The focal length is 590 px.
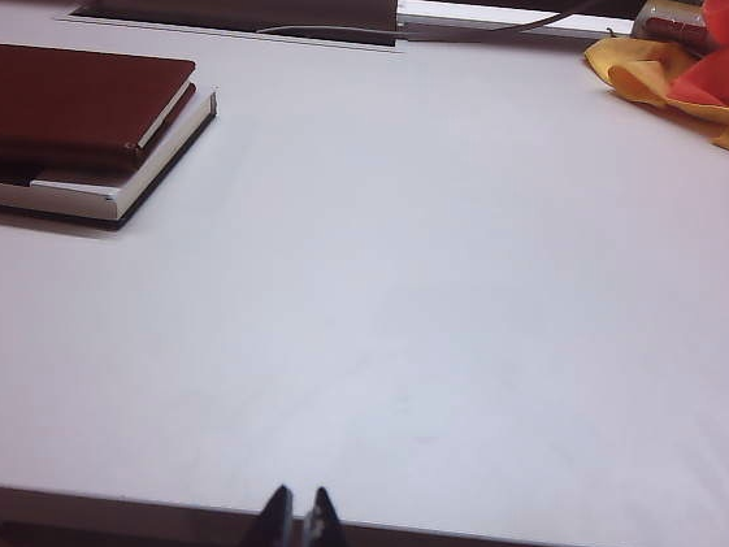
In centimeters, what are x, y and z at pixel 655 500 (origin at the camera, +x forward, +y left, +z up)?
(24.1, -11.6, -9.0)

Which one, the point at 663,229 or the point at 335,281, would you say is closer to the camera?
the point at 335,281

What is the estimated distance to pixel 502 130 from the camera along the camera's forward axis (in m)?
0.51

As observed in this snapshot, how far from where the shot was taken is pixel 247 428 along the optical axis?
250 mm

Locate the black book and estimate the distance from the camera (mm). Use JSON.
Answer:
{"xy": [99, 182], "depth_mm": 345}

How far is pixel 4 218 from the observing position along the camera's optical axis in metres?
0.35

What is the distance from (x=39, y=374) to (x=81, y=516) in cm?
7.0

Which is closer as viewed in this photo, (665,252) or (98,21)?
(665,252)

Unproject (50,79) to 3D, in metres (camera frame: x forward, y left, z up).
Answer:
(0.402, 0.217, 0.134)

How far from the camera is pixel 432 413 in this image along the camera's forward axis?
0.26 m

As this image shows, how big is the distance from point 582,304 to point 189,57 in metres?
0.45

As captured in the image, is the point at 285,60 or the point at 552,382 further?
the point at 285,60

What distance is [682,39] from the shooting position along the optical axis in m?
0.62

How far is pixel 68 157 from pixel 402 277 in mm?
208

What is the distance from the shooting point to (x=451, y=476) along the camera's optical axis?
24.1 centimetres

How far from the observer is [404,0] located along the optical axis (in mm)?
753

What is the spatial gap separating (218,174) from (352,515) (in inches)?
10.44

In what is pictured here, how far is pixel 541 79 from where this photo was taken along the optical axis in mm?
618
